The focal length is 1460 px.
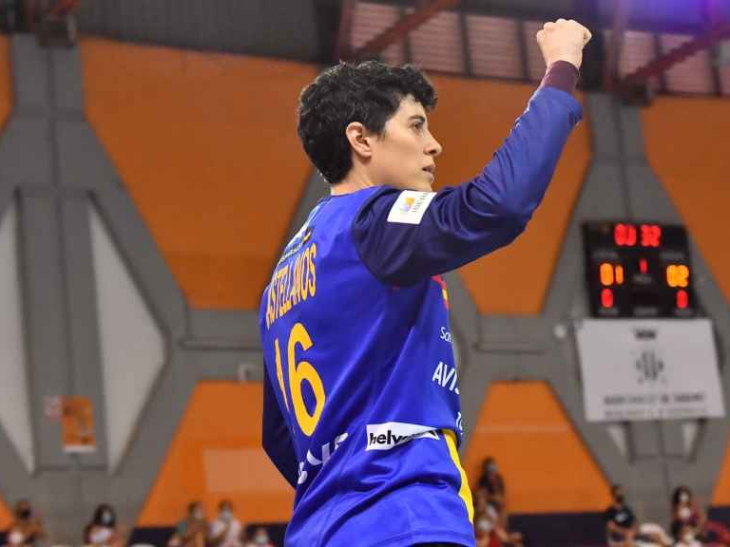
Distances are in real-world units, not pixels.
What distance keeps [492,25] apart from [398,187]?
1921 centimetres

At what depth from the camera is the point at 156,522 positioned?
18224mm

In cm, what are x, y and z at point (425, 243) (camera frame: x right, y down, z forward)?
(12, -6, 301)

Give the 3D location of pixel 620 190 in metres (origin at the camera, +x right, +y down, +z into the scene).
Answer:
(3.92, -1.28, 22.32)

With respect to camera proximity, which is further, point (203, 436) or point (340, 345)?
point (203, 436)

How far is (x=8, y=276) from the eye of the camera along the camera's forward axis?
18080mm

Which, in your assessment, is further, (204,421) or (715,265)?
(715,265)

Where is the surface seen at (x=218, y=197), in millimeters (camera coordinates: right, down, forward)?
(-1959, -1021, 19537)

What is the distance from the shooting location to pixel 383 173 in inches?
133

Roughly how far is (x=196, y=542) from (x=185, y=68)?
6.32 meters

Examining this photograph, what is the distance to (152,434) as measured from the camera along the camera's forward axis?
18382 millimetres

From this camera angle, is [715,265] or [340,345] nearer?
[340,345]

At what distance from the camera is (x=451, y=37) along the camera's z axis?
2182cm

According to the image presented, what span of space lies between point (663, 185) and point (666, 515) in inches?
201

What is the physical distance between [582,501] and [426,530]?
730 inches

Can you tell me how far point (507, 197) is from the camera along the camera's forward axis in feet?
9.73

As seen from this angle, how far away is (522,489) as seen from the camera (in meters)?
20.6

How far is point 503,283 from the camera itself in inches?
838

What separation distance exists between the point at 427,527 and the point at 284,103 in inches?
690

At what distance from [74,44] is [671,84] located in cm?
979

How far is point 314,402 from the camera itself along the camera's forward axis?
3.31 m

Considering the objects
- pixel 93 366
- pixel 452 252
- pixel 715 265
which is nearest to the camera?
pixel 452 252

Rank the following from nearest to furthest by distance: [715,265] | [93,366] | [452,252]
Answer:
[452,252]
[93,366]
[715,265]
